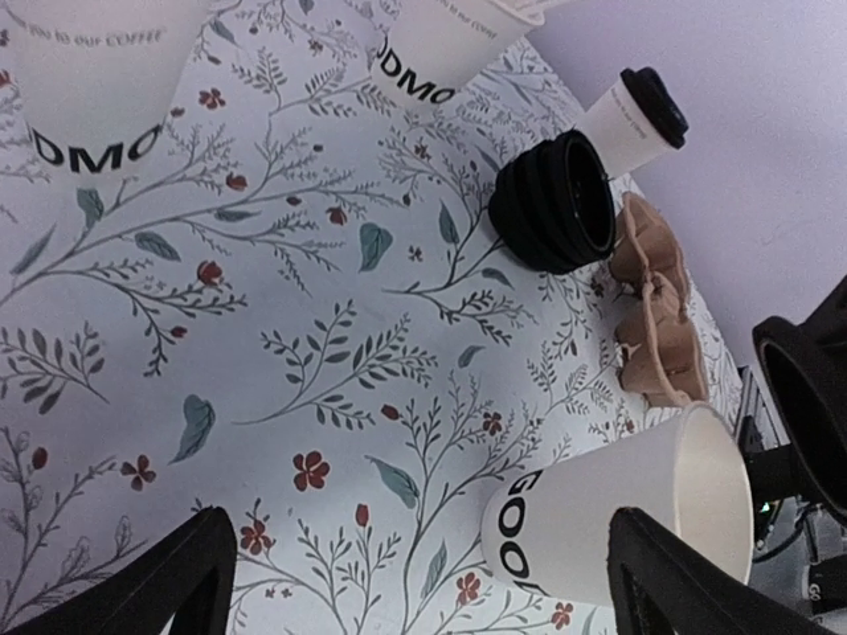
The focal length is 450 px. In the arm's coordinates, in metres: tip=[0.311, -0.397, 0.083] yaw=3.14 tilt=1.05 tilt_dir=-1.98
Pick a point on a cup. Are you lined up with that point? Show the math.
Cup: pixel (598, 498)
Spot straight below the gripper: (295, 528)
Offset right in the picture ≈ 0.082 m
Offset up in the picture ≈ 0.010 m
Picture right, in the arm's axes = (cos(yaw), sin(yaw)) = (cos(3.14), sin(3.14)) = (-1.000, 0.002)
Picture up, in the arm's axes = (-sin(yaw), cos(yaw)) = (-0.002, -1.000)
Move = offset right × picture right + offset up × picture up = 0.082 × (-1.000, 0.002) + 0.010 × (-0.002, -1.000) = (-0.082, -0.010) m
Goal = tip + move = (0.311, -0.397) + (-0.082, -0.010) = (0.229, -0.407) m
Distance to move = √((-0.082)² + (-0.010)²) = 0.083 m
Lined up (within 0.02 m)? 0.083 ≥ 0.02, so no
